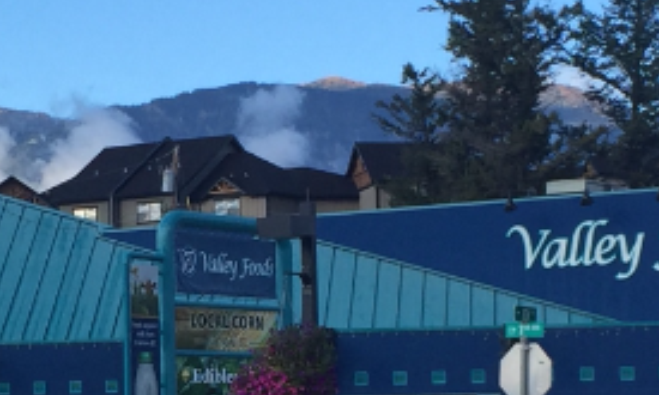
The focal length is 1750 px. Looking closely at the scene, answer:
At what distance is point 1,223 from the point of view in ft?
137

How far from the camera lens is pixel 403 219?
41311 mm

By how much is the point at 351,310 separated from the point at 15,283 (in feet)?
26.0

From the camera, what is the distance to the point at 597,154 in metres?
76.9

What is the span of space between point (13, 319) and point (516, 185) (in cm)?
3928

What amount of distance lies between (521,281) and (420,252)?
8.90 ft

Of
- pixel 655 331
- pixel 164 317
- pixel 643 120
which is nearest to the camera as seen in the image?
pixel 164 317

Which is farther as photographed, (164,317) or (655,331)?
(655,331)

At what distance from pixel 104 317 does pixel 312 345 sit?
763 inches

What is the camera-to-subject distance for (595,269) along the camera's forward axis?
1511 inches

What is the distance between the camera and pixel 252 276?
81.9 ft

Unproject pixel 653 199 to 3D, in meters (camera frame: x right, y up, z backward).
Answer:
(6.89, -0.05, -37.91)

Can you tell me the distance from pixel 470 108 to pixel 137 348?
5483 centimetres

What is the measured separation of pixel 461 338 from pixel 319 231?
6.50 meters

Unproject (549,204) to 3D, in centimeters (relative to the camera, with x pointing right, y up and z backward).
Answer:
(488, -16, -3924)

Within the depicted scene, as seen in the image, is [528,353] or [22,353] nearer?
[528,353]

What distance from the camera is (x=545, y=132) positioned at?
247 feet

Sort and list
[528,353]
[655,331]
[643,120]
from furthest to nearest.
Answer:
1. [643,120]
2. [655,331]
3. [528,353]

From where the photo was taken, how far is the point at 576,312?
124 ft

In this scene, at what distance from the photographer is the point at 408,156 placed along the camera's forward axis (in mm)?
77938

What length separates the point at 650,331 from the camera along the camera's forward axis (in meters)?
36.5

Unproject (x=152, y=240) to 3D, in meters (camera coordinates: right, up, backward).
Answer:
(-4.27, -1.04, -41.93)

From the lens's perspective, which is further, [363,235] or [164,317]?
[363,235]
